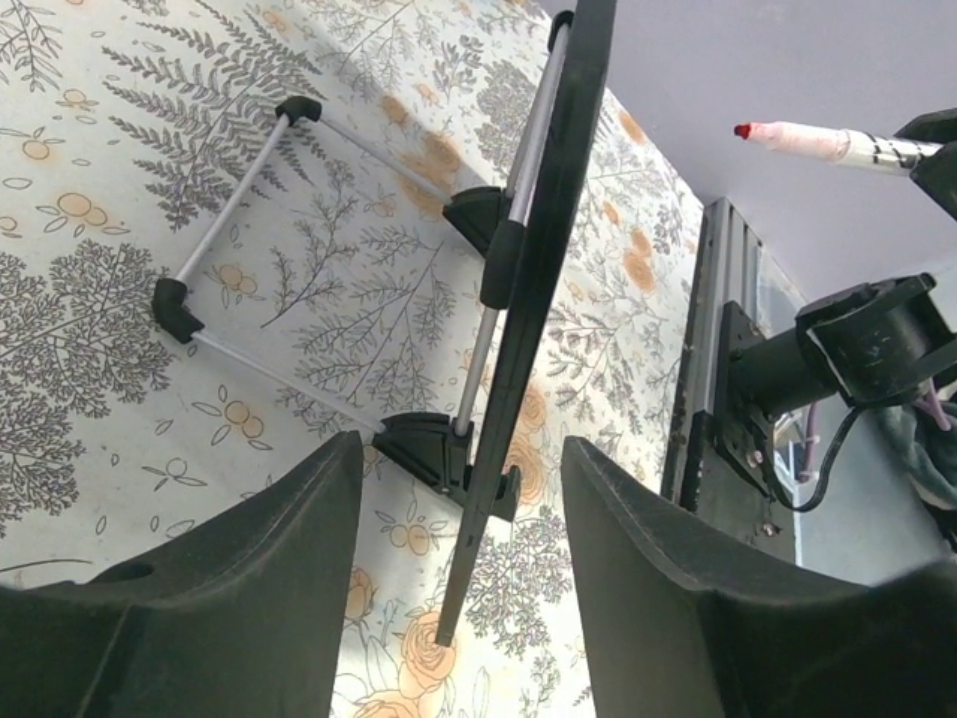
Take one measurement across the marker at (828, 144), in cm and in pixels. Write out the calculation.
True size ~ 5.6 cm
Opposite edges: (734, 129), (923, 160)
Size in pixels = sqrt((923 - 734)**2 + (160 - 129)**2) = 192 px
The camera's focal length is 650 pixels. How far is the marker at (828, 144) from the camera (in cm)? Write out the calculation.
Depth = focal length * true size / size in pixels = 650 * 5.6 / 192 = 19.0 cm
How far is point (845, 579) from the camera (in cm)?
53.5
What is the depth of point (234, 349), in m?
0.242
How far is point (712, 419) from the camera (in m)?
0.482
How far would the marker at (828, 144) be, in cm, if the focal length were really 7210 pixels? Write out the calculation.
Depth = focal length * true size / size in pixels = 7210 * 5.6 / 192 = 210.3 cm
